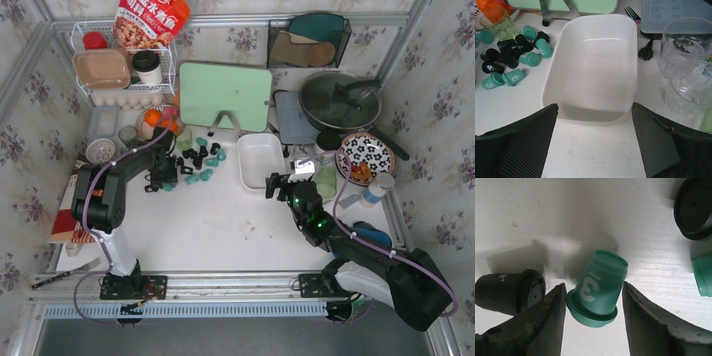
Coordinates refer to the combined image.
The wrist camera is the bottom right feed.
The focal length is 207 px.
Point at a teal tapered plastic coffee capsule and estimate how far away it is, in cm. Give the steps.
Pixel: (599, 280)
Edges: (580, 323), (622, 257)
Size in pixels = √((622 - 580)² + (323 - 257)²) = 78 px
Real size ≈ 4.9 cm
Distance from the camera = focal length · real size / size in pixels = 207 · 4.9 / 78 = 13.0 cm
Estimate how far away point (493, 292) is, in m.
0.135
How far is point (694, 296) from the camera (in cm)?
15.5
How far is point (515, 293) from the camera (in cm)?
12.9
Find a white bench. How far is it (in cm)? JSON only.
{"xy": [572, 195], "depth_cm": 12.0}
